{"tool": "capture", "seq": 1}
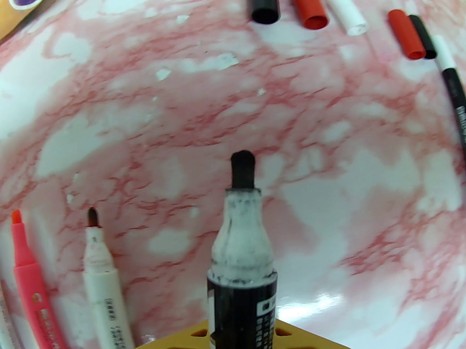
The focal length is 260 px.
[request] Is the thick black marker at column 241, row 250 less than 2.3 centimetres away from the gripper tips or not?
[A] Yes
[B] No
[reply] B
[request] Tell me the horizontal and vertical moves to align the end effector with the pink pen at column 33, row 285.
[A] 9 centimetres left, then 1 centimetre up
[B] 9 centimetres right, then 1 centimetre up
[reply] A
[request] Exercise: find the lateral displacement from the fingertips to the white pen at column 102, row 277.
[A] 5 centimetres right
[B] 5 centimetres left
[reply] B
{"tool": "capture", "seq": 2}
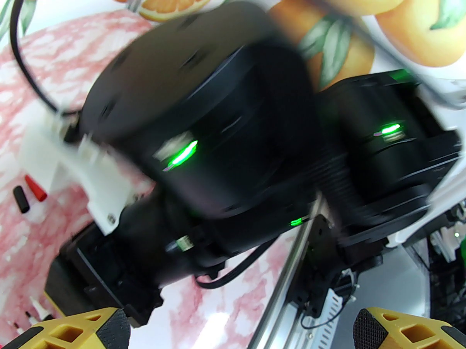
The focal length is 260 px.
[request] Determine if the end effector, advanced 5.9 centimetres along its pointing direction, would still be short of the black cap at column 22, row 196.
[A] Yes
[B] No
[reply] A
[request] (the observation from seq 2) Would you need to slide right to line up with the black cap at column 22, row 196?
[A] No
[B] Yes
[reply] A
